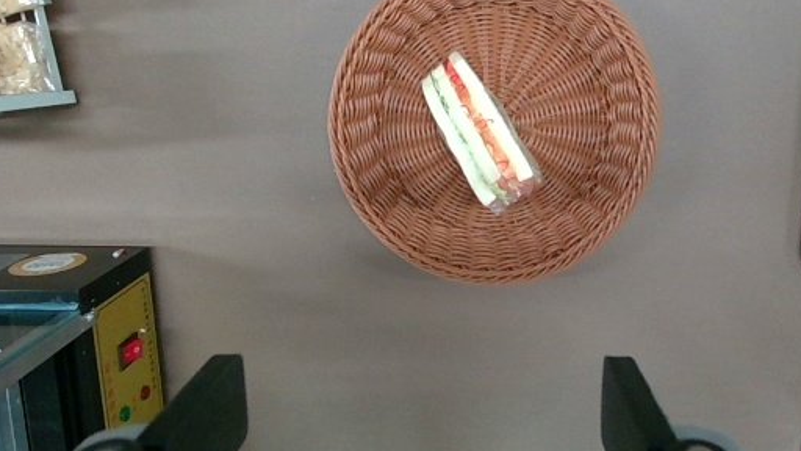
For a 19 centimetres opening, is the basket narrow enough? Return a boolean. false
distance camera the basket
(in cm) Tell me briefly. Roughly 53.0 centimetres.
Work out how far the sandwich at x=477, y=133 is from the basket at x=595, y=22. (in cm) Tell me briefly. Approximately 14.7 centimetres.
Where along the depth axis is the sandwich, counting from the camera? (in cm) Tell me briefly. About 49.6 centimetres from the camera.
